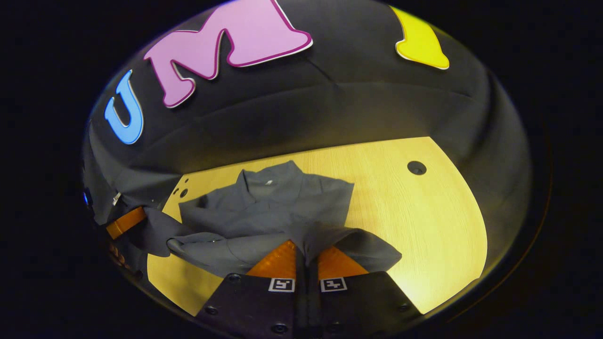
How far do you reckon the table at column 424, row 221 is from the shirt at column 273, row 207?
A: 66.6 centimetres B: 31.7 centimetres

B

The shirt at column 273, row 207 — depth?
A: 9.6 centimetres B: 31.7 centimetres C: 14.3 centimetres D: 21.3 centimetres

B

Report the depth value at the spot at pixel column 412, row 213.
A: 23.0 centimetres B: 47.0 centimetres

A

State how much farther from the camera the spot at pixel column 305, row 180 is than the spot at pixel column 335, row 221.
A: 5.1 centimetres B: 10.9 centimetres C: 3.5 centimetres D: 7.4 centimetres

B

